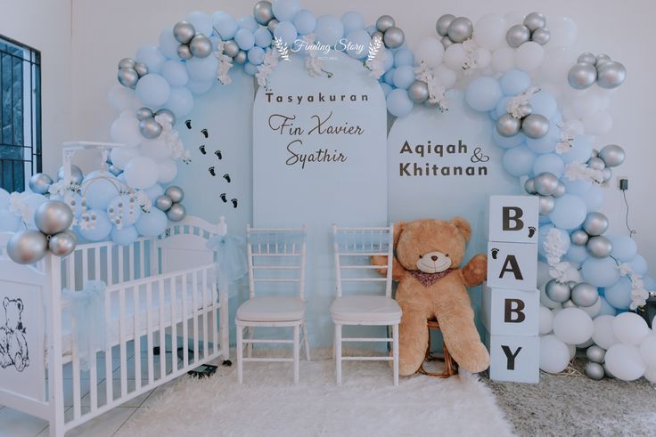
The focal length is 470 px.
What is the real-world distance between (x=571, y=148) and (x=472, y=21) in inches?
42.9

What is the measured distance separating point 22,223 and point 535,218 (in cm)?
273

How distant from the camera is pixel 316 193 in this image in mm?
3072

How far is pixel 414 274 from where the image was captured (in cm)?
293

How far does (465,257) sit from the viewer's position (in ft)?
10.2

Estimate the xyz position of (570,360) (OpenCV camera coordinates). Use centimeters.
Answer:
(147, 87, 287)

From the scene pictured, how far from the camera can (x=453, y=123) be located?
305cm

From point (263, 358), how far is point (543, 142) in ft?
6.70

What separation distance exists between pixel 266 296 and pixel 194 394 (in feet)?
2.31

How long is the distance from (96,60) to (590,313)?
367 centimetres

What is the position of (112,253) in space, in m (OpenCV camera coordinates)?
(-1.45, 0.23, 3.19)

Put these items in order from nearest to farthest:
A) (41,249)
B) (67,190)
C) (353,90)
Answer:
1. (41,249)
2. (67,190)
3. (353,90)

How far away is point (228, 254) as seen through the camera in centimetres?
279

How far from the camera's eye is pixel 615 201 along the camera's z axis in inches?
122

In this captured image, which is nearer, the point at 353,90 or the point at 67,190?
the point at 67,190

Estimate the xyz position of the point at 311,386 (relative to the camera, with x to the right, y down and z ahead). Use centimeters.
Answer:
(-9, 91, 255)

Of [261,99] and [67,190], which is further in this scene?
[261,99]

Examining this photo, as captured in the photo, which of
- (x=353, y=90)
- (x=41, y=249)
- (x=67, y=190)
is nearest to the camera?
(x=41, y=249)

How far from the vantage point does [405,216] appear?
10.3 feet

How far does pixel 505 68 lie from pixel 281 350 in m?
2.24

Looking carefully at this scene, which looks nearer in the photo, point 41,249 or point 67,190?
point 41,249

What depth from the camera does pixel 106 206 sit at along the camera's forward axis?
8.65ft

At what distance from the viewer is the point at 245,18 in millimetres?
2908
